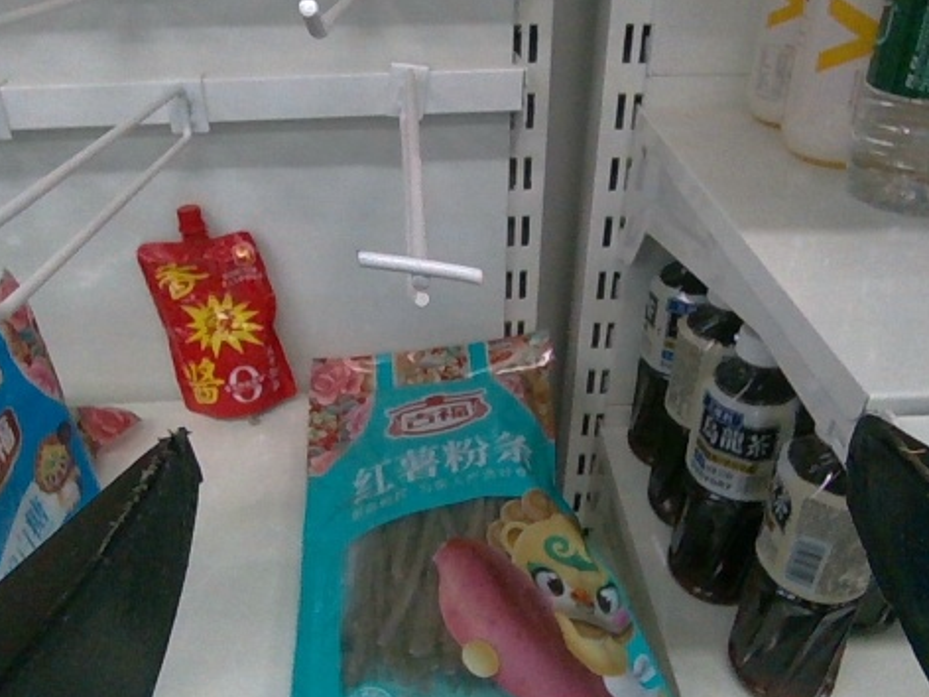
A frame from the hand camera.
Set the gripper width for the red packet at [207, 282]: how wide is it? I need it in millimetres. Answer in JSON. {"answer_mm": 87}
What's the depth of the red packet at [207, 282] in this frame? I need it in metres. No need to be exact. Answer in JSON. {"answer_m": 0.60}
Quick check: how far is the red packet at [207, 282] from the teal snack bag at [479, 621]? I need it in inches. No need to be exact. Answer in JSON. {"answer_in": 13}
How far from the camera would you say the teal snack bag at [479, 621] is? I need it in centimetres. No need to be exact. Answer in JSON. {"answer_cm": 42}
